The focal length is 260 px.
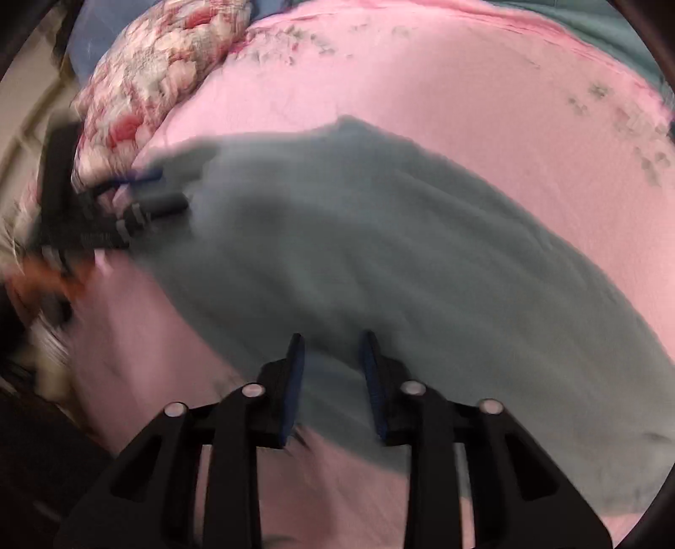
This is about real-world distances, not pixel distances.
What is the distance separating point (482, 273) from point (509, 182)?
7.3 centimetres

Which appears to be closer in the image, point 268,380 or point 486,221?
point 268,380

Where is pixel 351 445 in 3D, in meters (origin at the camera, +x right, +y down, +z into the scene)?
(0.008, 0.083, 0.108)

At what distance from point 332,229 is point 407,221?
45 millimetres

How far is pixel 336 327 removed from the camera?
13.7cm

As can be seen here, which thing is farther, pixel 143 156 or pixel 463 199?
pixel 143 156

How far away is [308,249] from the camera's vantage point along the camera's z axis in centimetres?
15.8

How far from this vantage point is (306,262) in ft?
0.511

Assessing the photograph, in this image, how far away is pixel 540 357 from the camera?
97mm

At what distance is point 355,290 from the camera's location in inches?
5.56

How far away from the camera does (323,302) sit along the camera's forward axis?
0.470 feet

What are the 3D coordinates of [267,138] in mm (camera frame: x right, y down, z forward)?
(-61, -126, 208)

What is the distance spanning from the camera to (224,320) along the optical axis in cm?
16.0

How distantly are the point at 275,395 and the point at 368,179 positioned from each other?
0.449 ft

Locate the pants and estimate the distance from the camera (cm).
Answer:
(379, 253), 14.2 cm

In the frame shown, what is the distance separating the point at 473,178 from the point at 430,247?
61 mm

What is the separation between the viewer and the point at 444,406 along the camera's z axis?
2.55 inches

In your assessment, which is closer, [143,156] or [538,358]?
[538,358]
